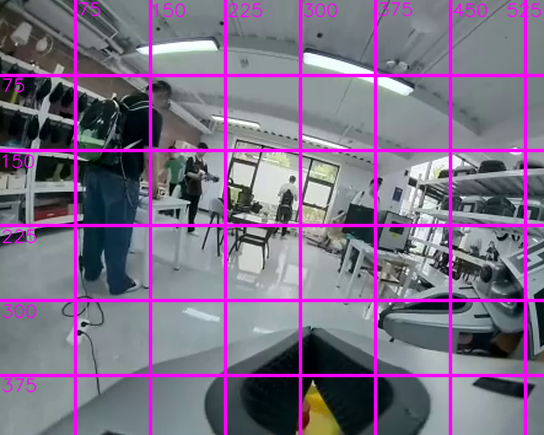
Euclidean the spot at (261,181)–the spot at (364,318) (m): 4.08
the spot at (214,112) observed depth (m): 4.66
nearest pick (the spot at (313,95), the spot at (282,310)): spot at (282,310)
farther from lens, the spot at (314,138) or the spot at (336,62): spot at (314,138)
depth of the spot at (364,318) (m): 1.77
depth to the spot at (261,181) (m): 4.97
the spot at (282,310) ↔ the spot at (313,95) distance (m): 3.25
